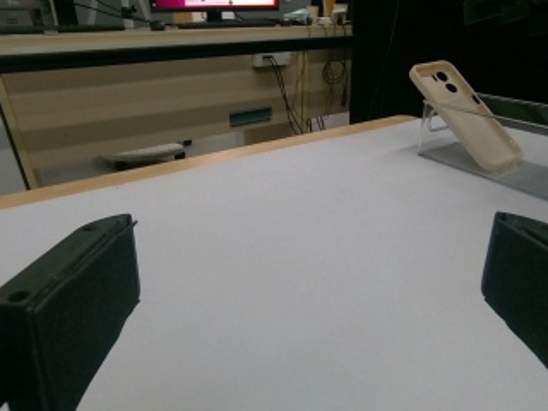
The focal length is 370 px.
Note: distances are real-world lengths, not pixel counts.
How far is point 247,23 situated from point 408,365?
5.898 feet

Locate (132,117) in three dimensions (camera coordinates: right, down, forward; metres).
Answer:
(-0.539, -0.336, 1.408)

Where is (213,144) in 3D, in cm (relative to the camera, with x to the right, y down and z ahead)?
(-36.1, -36.1, 220.5)

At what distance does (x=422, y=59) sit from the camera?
4.811 ft

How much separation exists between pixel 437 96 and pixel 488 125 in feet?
0.250

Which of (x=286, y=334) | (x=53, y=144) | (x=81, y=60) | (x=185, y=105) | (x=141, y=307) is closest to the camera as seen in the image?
(x=286, y=334)

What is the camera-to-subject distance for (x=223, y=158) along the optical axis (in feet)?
1.840

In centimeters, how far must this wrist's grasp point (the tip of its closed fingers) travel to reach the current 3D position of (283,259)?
18.4

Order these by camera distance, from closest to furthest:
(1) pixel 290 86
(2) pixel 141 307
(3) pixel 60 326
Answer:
(3) pixel 60 326 < (2) pixel 141 307 < (1) pixel 290 86

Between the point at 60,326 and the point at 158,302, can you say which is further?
the point at 158,302

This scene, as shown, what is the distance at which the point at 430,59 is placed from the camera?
146.9 cm

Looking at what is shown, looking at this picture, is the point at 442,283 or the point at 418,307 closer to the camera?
the point at 418,307

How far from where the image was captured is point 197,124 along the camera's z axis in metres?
1.552

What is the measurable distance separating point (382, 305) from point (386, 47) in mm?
1437

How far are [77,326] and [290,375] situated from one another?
0.508ft

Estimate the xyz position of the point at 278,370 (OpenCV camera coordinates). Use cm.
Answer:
(0.2, 9.0, 20.1)

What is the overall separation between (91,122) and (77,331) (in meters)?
1.455

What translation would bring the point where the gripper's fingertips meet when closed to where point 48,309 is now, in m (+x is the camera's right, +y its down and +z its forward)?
(-0.045, 0.009, -0.054)

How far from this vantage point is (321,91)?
5.884 feet

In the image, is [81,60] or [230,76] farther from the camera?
[230,76]

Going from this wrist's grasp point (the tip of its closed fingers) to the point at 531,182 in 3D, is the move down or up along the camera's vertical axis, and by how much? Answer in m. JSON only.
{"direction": "up", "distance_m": 0.033}

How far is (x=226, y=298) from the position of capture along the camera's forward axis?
25.4 cm

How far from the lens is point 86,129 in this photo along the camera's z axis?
1.341 m

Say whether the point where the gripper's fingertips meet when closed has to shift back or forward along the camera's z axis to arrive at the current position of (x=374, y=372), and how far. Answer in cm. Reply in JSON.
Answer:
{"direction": "forward", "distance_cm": 8.6}

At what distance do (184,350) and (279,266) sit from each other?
0.099 m

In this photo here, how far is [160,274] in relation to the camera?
0.278 m

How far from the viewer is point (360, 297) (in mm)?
253
